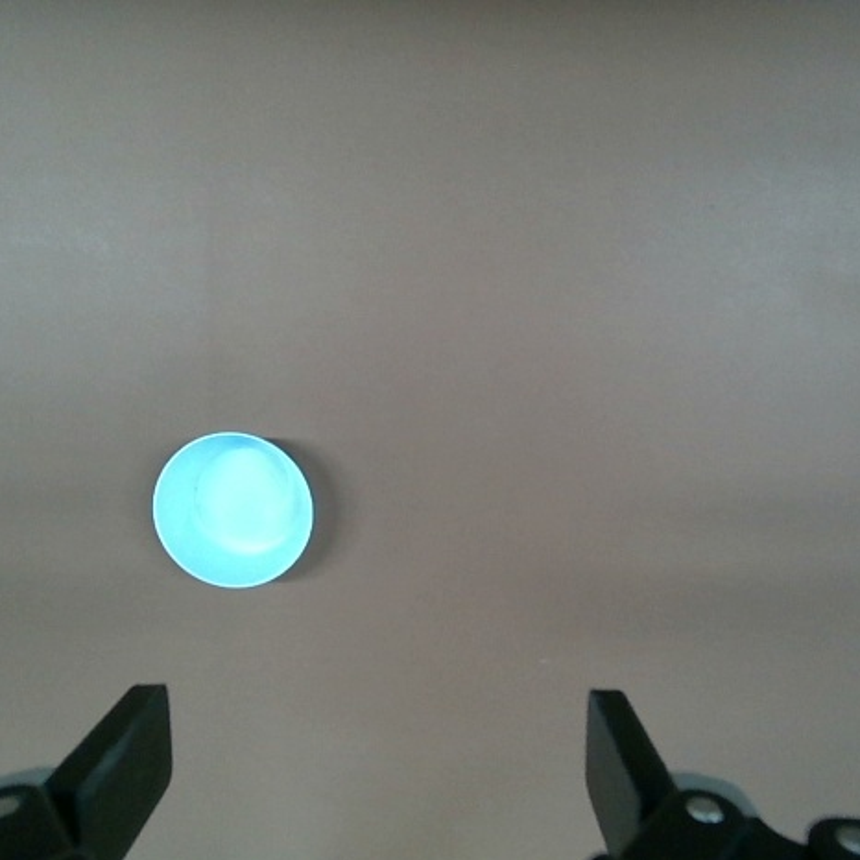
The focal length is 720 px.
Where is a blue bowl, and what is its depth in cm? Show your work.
Position in the image: (233, 502)
Endpoints: (154, 510), (312, 510)
Span in the image = 312 - 154 = 158 px
True span: about 12.0 cm
Distance from the camera = focal length * true span / span in the image = 720 * 12.0 / 158 = 54.7 cm
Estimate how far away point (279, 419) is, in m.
0.566
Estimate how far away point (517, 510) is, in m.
0.576
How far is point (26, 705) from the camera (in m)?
0.599
